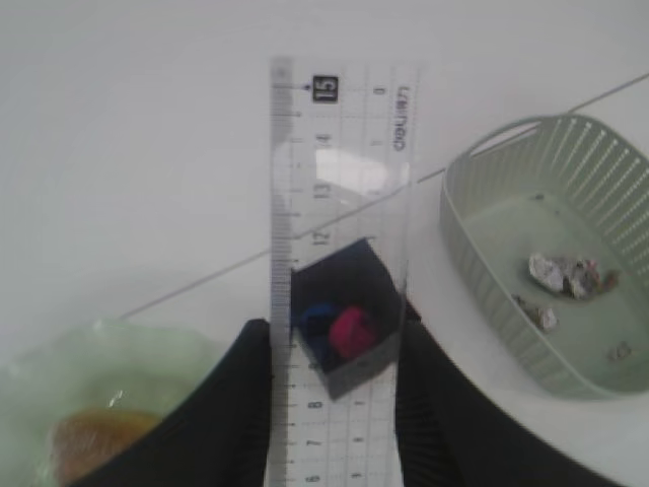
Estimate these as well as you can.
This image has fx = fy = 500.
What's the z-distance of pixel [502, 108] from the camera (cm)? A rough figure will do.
53cm
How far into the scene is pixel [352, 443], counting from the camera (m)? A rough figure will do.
0.13m
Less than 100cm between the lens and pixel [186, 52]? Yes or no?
yes
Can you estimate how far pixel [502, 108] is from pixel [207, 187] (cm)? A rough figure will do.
32cm
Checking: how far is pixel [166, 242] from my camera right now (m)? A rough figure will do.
0.47m
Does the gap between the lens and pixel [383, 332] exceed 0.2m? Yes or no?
no
